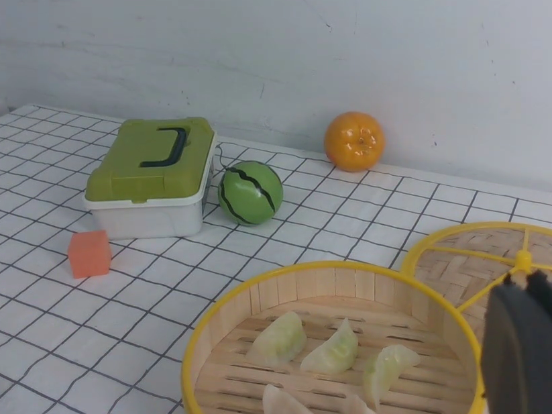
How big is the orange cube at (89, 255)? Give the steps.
Physical span ≈ 5.0 cm
Edge pixels: (86, 232), (93, 276)
Span in pixels = sqrt((93 - 86)^2 + (276 - 232)^2) = 45 px
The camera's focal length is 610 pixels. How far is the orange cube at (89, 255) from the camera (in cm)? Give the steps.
Distance = focal length * physical span / span in pixels = 610 * 5.0 / 45 = 67.8 cm
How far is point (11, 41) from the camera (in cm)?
109.0
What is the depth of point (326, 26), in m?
0.79
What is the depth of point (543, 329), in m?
0.09
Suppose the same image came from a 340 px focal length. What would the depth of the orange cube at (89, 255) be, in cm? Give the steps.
Distance = focal length * physical span / span in pixels = 340 * 5.0 / 45 = 37.8 cm
